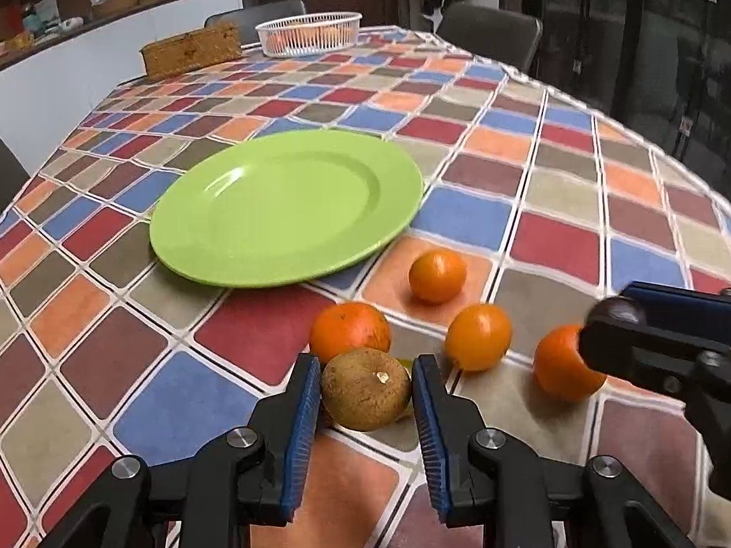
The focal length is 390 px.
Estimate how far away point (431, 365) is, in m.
0.11
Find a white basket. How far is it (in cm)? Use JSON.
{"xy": [297, 36], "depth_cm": 77.5}
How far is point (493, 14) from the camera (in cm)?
69.5
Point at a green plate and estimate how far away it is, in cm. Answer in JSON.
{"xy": [282, 208], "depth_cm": 30.8}
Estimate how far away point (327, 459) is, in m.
0.16
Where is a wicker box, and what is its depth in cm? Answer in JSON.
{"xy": [204, 47], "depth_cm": 80.1}
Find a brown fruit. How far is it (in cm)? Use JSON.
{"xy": [364, 386], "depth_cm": 11.3}
